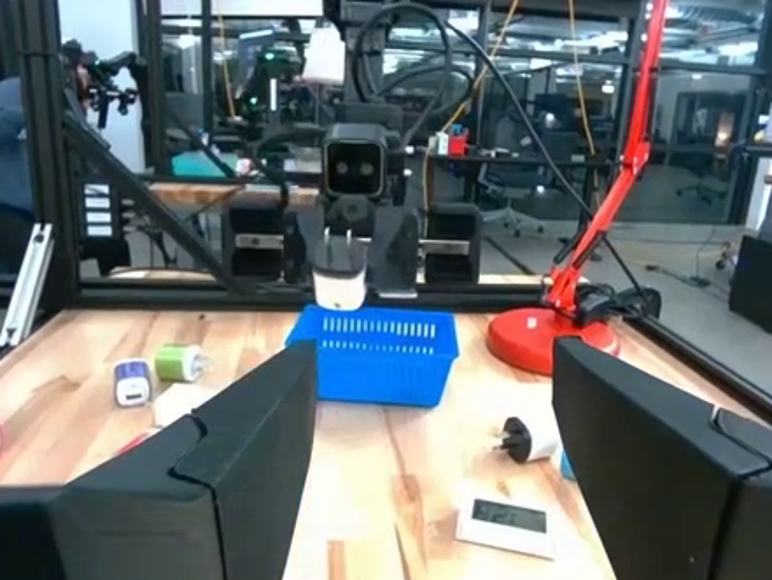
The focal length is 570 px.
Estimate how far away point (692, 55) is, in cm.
483.2
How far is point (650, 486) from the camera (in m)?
0.07
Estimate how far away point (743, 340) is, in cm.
289.0
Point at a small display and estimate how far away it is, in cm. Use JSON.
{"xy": [526, 519], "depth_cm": 36.7}
